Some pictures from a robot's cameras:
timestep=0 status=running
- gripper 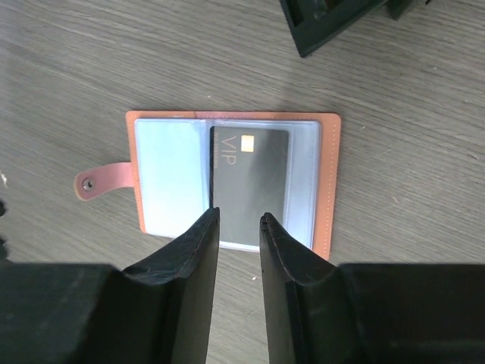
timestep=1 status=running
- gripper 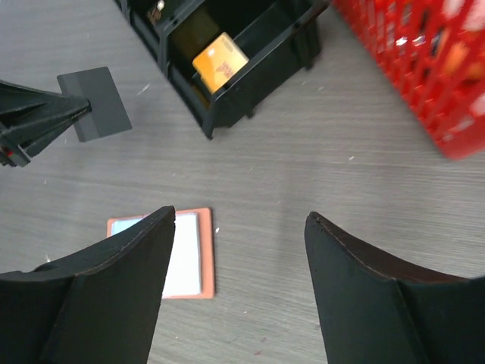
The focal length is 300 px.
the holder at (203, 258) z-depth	34.7 centimeters.
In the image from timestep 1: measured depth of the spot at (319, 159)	32.6 centimeters.
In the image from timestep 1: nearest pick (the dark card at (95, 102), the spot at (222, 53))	The dark card at (95, 102).
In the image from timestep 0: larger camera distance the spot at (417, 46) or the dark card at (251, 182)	The dark card at (251, 182).
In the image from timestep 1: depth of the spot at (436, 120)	25.1 centimeters.
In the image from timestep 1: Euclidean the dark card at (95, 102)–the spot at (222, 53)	15.9 centimeters.
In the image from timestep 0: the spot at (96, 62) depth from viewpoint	22.9 centimeters.
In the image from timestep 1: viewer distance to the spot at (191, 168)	38.0 centimeters.
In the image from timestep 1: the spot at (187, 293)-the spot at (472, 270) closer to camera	The spot at (472, 270).
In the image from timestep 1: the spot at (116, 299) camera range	8.4 centimeters.
